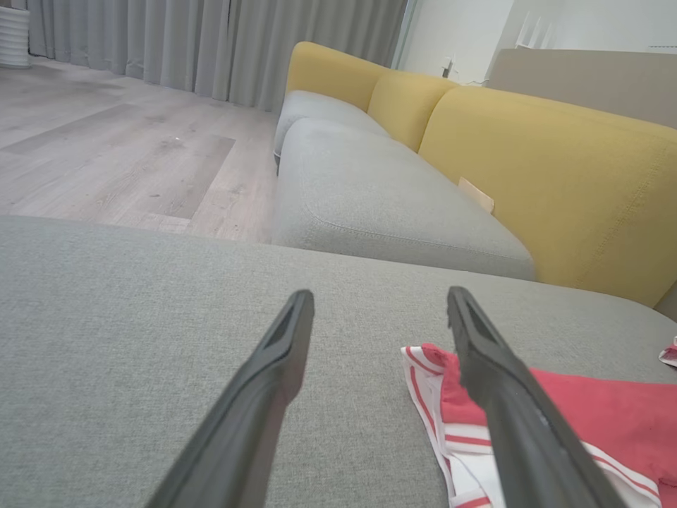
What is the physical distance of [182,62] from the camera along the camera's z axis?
326.8cm

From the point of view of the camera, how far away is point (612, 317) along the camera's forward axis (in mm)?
463

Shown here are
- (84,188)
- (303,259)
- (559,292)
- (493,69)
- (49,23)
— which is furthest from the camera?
(49,23)

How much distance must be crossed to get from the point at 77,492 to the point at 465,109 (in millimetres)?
1447

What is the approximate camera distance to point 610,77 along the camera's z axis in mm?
1010

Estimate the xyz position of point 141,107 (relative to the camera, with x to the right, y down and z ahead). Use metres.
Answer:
(-1.278, -0.953, 2.401)

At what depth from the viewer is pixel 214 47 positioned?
10.653ft

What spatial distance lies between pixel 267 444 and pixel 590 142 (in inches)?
36.43

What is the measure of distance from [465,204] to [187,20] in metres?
3.345

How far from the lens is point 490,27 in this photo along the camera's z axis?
5.773ft

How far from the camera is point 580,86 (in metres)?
1.126

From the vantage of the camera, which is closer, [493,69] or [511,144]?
[511,144]

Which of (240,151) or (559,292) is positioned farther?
(240,151)

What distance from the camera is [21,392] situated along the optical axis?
19.9cm

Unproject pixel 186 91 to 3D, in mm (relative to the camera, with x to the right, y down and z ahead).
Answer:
(-1383, -1490, 3353)

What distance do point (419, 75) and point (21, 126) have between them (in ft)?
6.231

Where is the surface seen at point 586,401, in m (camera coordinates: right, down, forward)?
(0.207, 0.123, 0.259)

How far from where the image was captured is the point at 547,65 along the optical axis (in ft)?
4.285

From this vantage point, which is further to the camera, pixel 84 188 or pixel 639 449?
pixel 84 188

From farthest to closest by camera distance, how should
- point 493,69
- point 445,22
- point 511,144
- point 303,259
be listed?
point 445,22 > point 493,69 > point 511,144 > point 303,259

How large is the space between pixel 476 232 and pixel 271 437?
738 millimetres

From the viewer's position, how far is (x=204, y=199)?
1.386 m

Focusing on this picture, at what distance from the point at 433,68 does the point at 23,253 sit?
2645 millimetres
